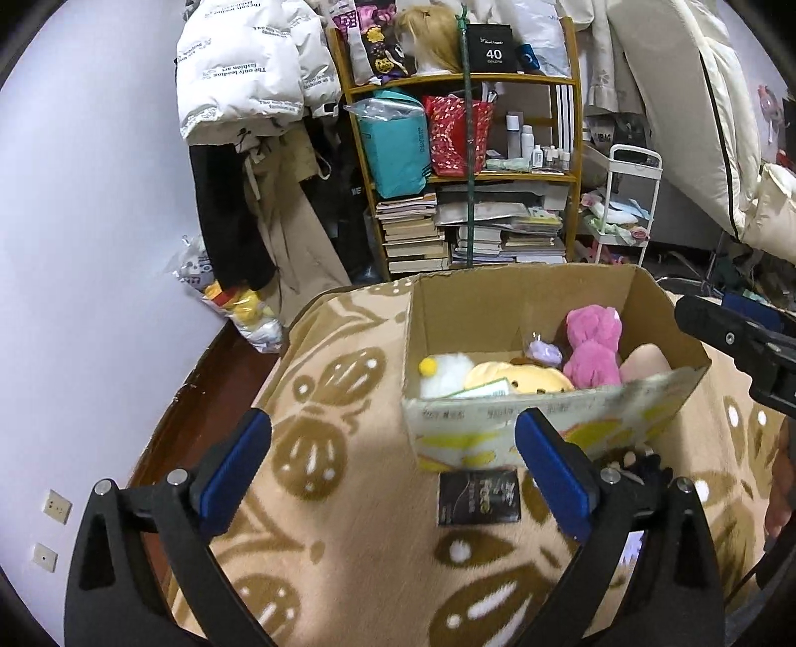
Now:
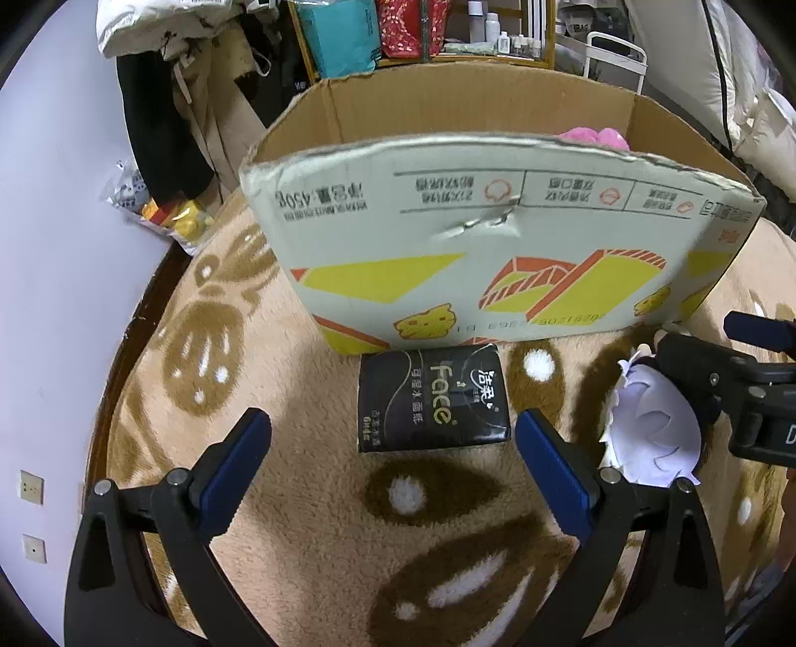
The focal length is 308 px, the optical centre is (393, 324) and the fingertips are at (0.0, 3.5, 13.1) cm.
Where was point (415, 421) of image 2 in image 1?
[470, 511]
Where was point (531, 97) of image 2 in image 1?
[557, 287]
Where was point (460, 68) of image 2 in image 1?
[510, 271]
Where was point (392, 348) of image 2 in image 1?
[458, 469]
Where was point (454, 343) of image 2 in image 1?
[493, 467]
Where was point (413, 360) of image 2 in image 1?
[470, 477]
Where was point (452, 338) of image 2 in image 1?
[492, 464]
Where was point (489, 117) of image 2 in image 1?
[528, 301]
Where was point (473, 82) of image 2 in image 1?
[517, 281]
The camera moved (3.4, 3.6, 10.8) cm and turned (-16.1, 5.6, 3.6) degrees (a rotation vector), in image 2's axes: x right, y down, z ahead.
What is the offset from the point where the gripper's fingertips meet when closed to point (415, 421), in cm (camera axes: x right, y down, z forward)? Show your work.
In image 1: (470, 511)
Lens distortion: too large to triangulate
Depth ~ 12.0 cm
Right of the camera = (x - centre x) * depth / focal length = (415 - 393) * 12.0 / 308 = 0.9 cm
Down from the camera = (y - centre y) * depth / focal length = (421 - 324) * 12.0 / 308 = 3.8 cm
Offset = (right, down, depth) - fingertips = (0.9, 3.8, 12.0) - (0.0, 3.5, 13.1) = (0.9, 0.3, -1.1) cm
Between the fingers? yes
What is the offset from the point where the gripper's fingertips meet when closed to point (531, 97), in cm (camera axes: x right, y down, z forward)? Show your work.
In image 1: (557, 287)
Lens distortion: too large to triangulate
Depth ~ 15.4 cm
Right of the camera ~ 9.6 cm
Down from the camera ~ -15.8 cm
Offset = (right, down, depth) - fingertips = (9.6, -15.8, 15.4) - (0.0, 3.5, 13.1) = (9.6, -19.3, 2.3) cm
Between the fingers? no
